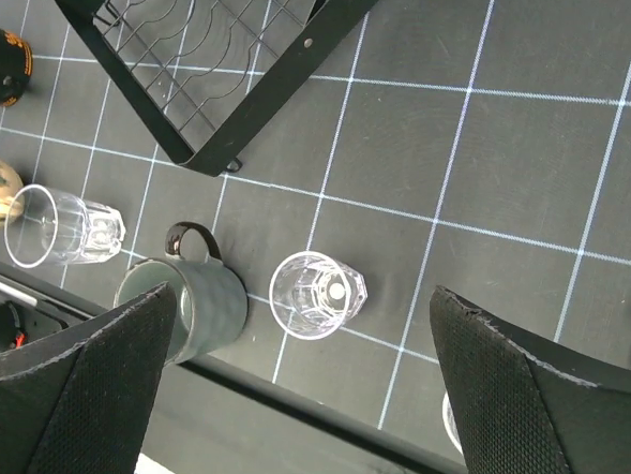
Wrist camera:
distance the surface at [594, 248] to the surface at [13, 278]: 67.0cm.
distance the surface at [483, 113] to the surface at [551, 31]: 7.4cm.
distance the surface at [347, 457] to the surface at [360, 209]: 21.2cm.
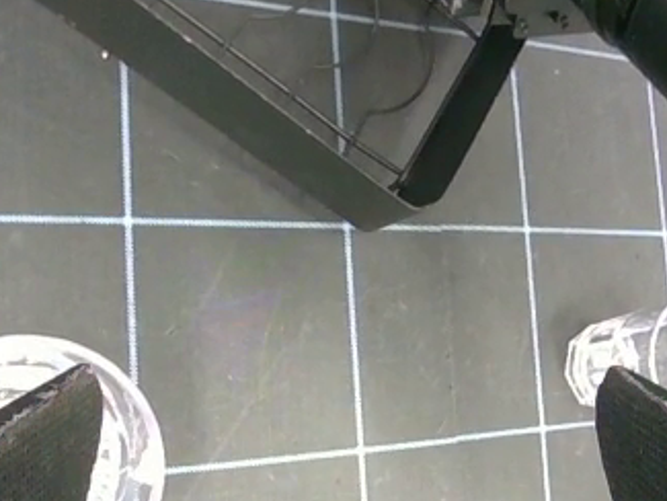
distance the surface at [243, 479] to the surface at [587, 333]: 20.4cm.
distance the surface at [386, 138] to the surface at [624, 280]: 16.7cm.
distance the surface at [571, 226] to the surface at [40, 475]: 37.8cm.
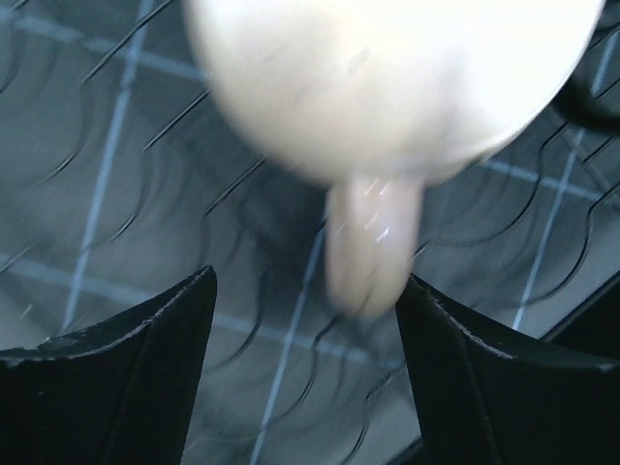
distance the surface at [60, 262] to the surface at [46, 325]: 3.1cm.
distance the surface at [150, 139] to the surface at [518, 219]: 18.0cm.
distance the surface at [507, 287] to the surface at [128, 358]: 17.5cm.
